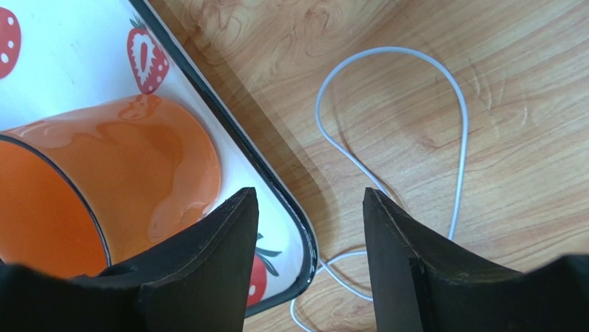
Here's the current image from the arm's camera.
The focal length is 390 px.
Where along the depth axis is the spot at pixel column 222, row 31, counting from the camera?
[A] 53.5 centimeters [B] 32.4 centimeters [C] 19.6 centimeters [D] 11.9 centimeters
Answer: C
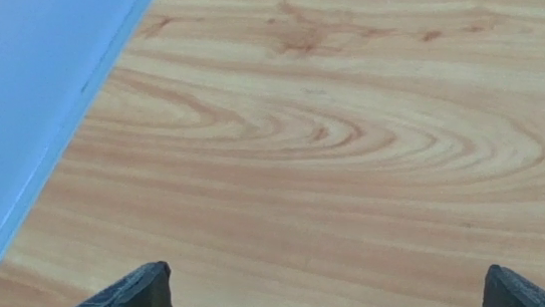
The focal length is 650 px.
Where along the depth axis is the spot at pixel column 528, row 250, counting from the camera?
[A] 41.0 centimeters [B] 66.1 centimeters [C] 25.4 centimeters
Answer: C
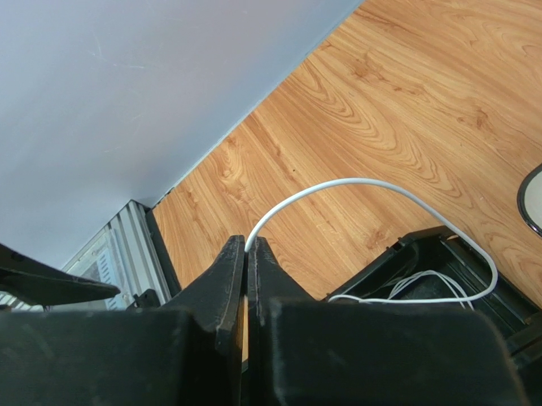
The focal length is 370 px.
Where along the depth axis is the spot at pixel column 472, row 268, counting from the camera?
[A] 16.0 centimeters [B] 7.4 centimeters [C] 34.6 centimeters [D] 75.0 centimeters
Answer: C
